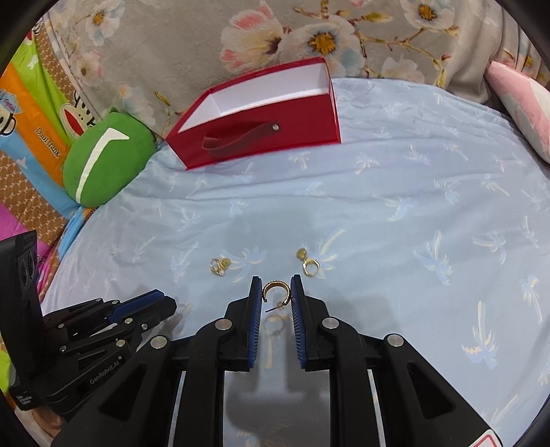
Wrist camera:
1. What's the distance from my viewpoint to point (363, 79) in centimeters? Format: JSON
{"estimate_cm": 39.5}
2. What's the distance from my viewpoint to point (140, 236) in centimeters? Format: JSON
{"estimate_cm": 30.3}
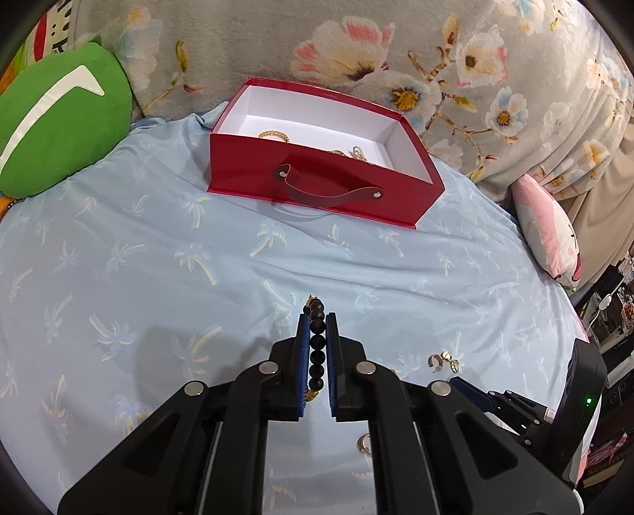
3. What's the distance from my viewpoint to point (269, 92) in centimeters? Format: JSON
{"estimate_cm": 39.3}
4. What's the distance from my viewpoint to point (176, 90) in centimeters? Format: JSON
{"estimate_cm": 34.5}
